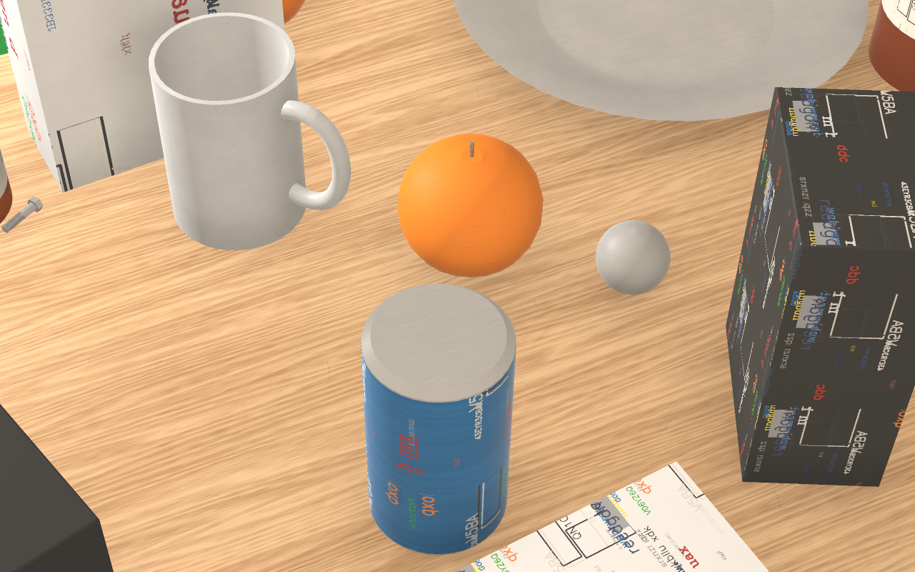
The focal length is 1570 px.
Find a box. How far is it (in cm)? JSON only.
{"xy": [826, 289], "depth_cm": 66.2}
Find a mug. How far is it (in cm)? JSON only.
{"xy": [241, 139], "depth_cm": 81.0}
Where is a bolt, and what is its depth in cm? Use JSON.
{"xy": [23, 214], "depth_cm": 87.7}
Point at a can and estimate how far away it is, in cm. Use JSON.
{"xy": [438, 416], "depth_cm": 65.3}
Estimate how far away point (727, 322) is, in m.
0.827
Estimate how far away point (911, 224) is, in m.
0.653
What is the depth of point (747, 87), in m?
0.949
